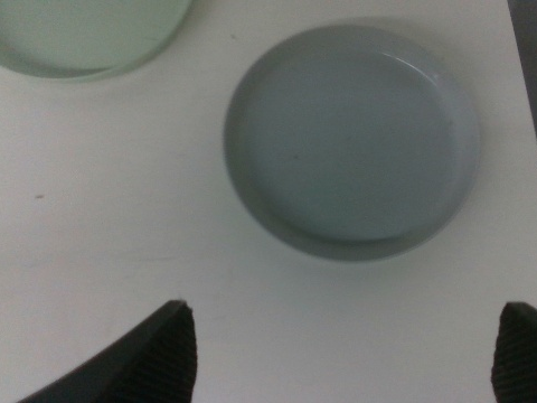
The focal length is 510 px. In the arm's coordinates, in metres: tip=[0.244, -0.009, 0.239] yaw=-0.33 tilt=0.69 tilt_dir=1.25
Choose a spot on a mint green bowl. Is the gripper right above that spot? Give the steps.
Mint green bowl: pixel (74, 33)
Where the gripper would land: (330, 363)
Error right in the picture ≈ -0.208 m
Error up in the picture ≈ 0.253 m
Picture right, in the arm's axes = (cos(yaw), sin(yaw)) = (cos(-0.33), sin(-0.33)) = (0.946, -0.324)
Picture up, in the arm's axes = (-sin(yaw), cos(yaw)) = (0.324, 0.946)
Move = error right × picture right + error up × picture up = -0.208 × (0.946, -0.324) + 0.253 × (0.324, 0.946) = (-0.115, 0.307) m
Target = tip + move = (0.244, -0.009) + (-0.115, 0.307) = (0.129, 0.298) m
Distance to move = √((-0.115)² + 0.307²) = 0.328 m
Lined up (within 0.02 m)? 0.328 ≥ 0.02, so no
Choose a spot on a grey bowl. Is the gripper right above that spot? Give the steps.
Grey bowl: pixel (352, 141)
Where the gripper would land: (330, 363)
Error right in the picture ≈ 0.017 m
Error up in the picture ≈ 0.163 m
Picture right, in the arm's axes = (cos(yaw), sin(yaw)) = (cos(-0.33), sin(-0.33)) = (0.946, -0.324)
Picture up, in the arm's axes = (-sin(yaw), cos(yaw)) = (0.324, 0.946)
Move = error right × picture right + error up × picture up = 0.017 × (0.946, -0.324) + 0.163 × (0.324, 0.946) = (0.069, 0.149) m
Target = tip + move = (0.244, -0.009) + (0.069, 0.149) = (0.313, 0.140) m
Distance to move = √(0.069² + 0.149²) = 0.164 m
Lined up (within 0.02 m)? 0.164 ≥ 0.02, so no
